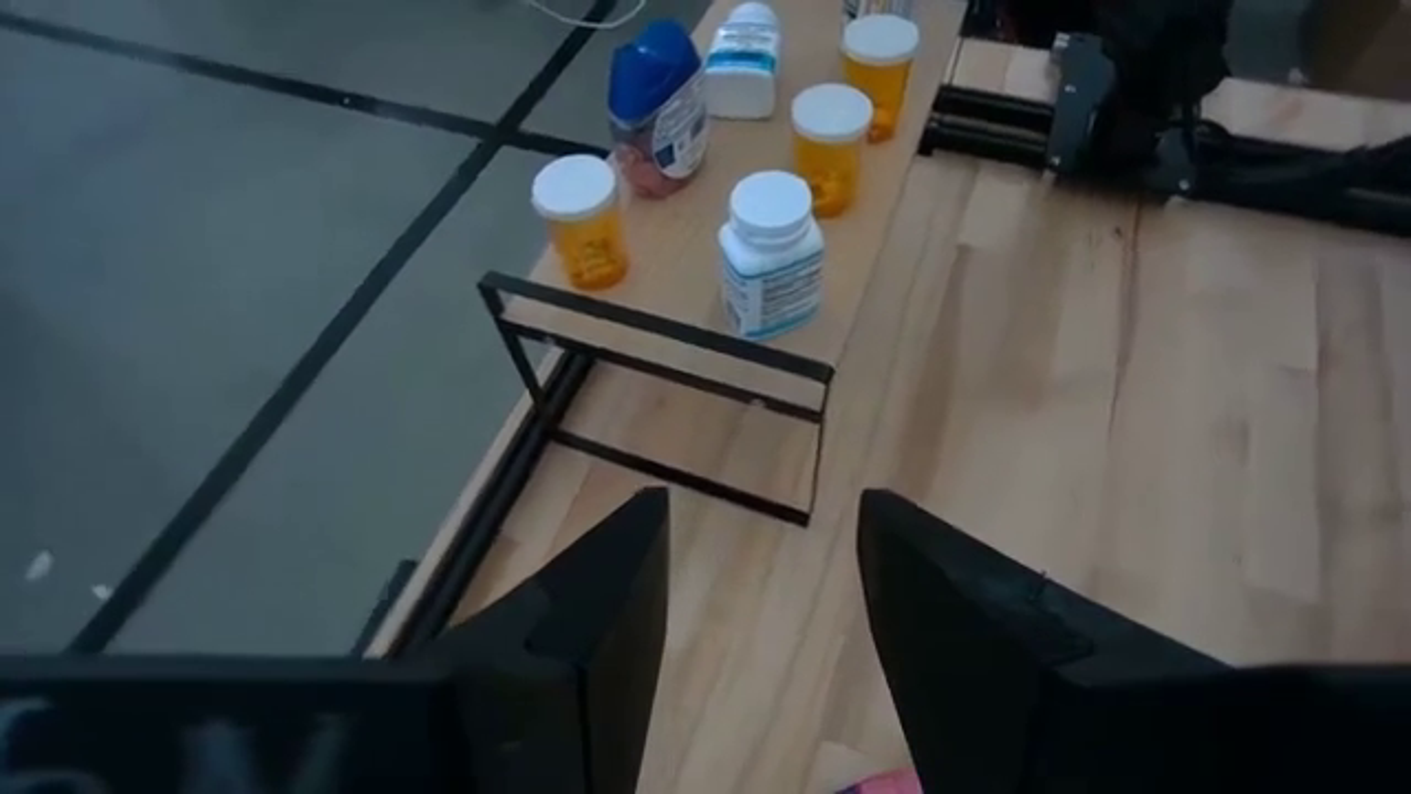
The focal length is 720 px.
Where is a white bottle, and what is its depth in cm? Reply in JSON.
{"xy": [772, 234], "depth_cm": 33.6}
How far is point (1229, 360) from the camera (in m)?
0.545
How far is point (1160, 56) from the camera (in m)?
0.552
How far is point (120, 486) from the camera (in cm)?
152.9
